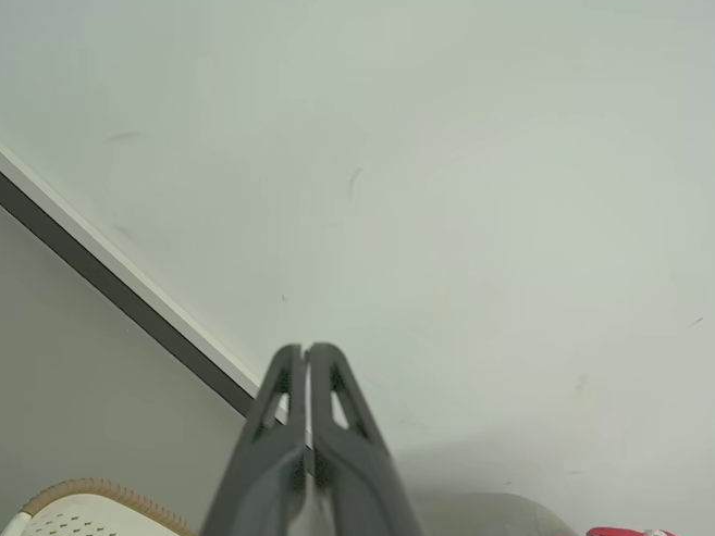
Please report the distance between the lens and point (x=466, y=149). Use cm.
60.4 centimeters.

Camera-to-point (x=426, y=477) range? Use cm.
86.9 centimeters.

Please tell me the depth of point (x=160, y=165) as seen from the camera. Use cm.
61.9 centimeters.

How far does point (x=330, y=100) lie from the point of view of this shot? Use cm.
58.1 centimeters.

